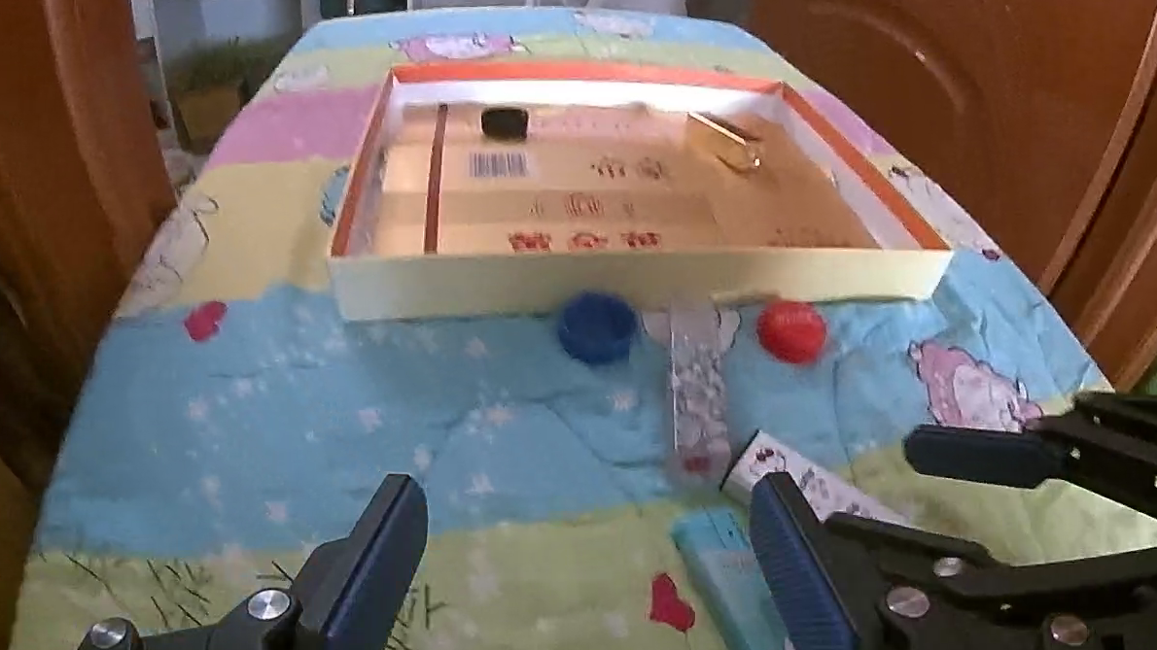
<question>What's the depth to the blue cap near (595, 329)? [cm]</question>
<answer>That's 23.7 centimetres.</answer>
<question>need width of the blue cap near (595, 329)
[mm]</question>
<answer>About 30 millimetres.</answer>
